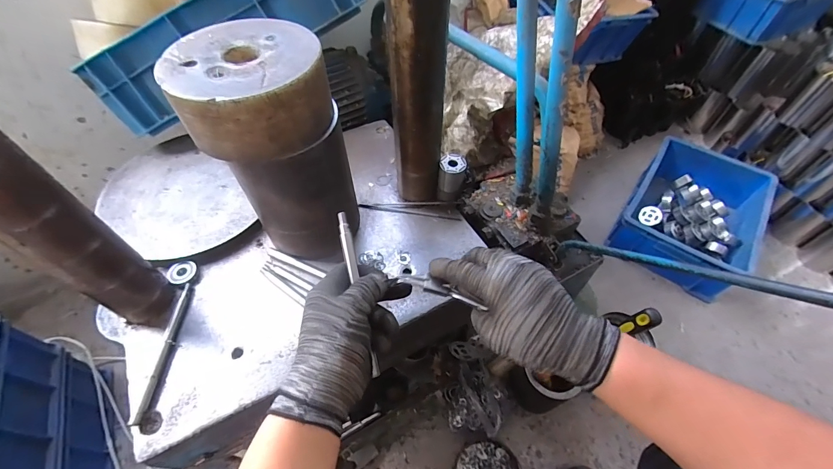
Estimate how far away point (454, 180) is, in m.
0.529
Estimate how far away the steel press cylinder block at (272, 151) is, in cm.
44.2
